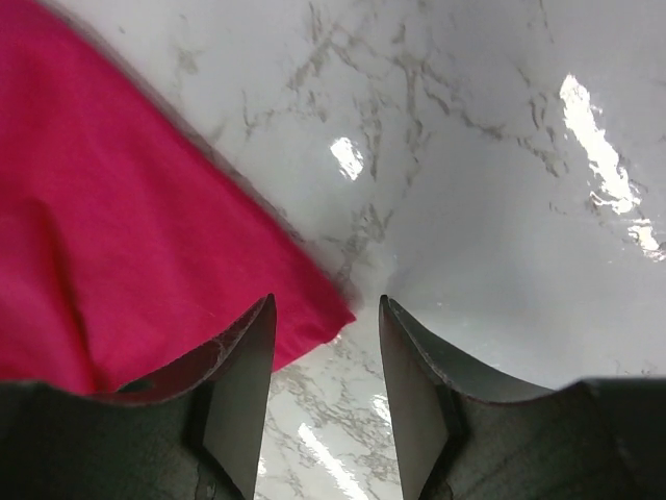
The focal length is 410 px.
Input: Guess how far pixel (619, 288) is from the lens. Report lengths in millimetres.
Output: roughly 122 mm
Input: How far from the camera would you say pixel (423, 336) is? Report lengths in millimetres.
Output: roughly 103 mm
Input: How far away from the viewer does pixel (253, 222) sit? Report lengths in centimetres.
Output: roughly 15.4 cm
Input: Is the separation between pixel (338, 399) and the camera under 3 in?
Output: no
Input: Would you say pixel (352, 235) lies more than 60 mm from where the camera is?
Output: yes
